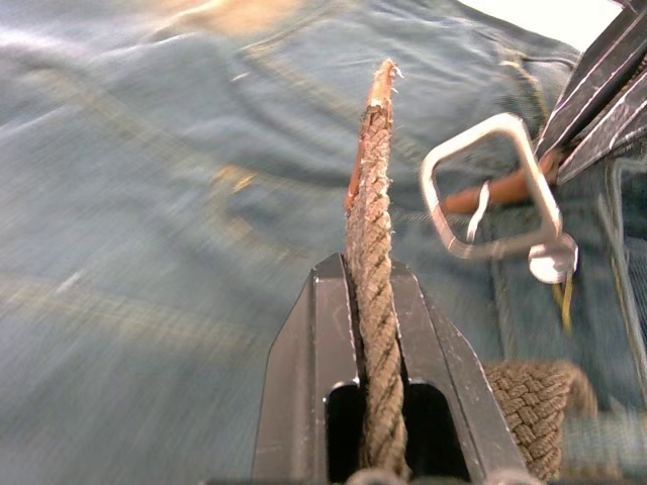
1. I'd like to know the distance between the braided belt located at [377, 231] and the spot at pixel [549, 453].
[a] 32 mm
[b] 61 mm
b
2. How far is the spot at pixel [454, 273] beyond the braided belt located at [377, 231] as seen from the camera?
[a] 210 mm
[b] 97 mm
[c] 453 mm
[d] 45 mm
b
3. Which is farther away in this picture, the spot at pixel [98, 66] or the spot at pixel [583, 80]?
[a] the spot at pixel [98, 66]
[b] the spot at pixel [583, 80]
a
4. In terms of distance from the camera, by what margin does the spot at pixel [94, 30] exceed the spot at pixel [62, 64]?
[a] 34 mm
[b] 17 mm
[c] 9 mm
a
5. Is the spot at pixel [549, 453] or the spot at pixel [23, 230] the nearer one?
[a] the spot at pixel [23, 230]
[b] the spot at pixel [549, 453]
b
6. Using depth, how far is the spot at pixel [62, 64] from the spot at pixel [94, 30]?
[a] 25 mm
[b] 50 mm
b
